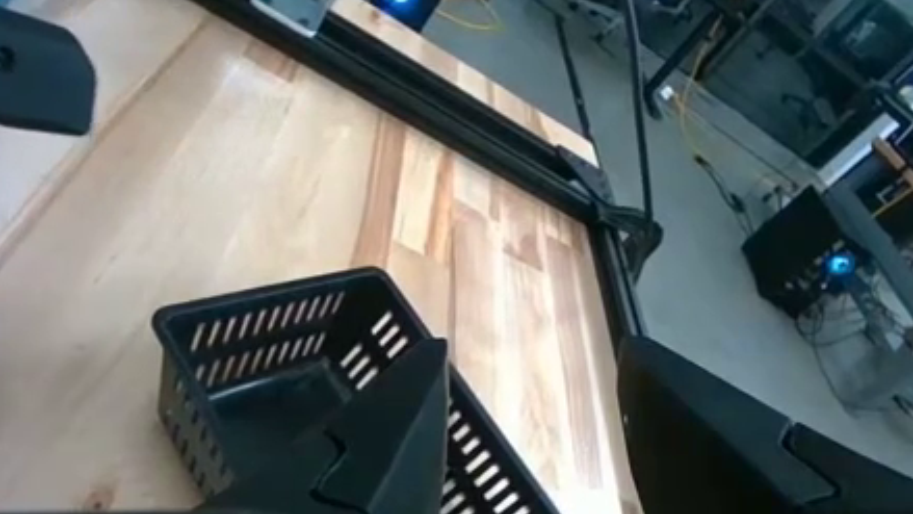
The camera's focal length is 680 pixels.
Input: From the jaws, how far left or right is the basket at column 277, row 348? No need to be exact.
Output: 4in left
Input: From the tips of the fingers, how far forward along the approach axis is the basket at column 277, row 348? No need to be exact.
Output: 6in
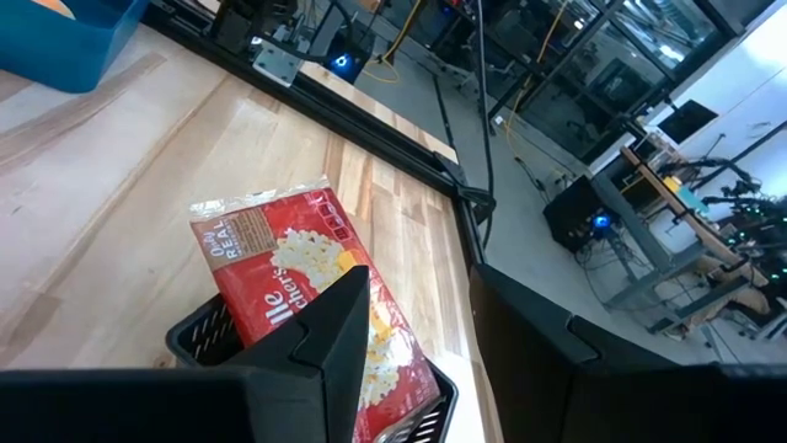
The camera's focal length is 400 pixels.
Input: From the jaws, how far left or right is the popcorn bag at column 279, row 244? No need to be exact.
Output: 3in left
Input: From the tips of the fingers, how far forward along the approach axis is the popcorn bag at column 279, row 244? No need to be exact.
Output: 5in
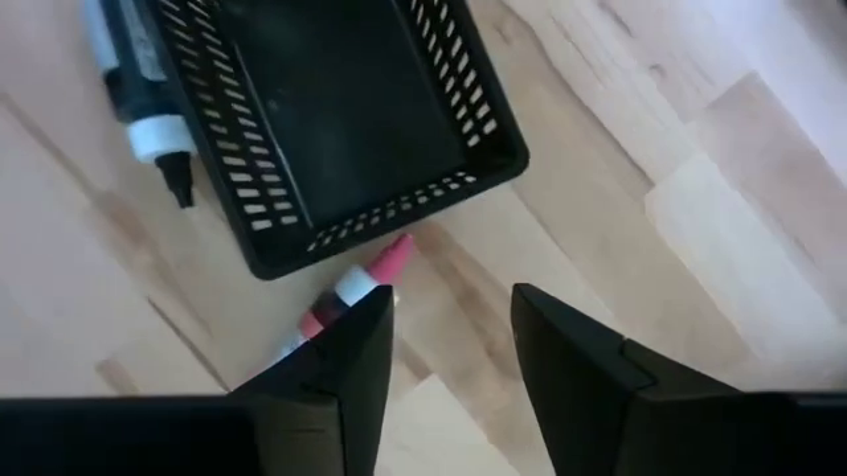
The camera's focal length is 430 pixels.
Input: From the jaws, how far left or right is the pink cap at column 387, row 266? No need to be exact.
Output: 1in left
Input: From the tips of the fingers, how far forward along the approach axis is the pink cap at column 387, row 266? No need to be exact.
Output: 3in
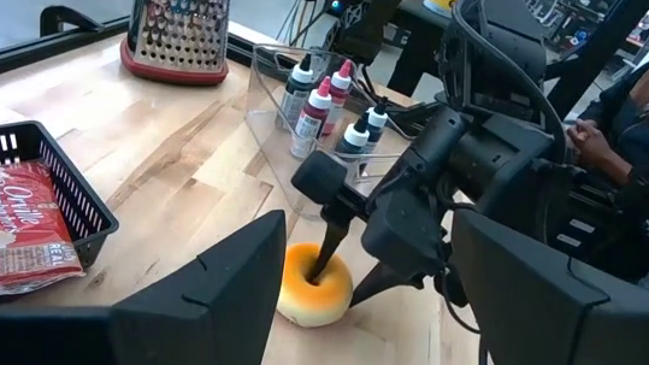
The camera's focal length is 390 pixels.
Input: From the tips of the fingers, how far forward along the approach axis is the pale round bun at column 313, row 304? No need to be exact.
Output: 7in
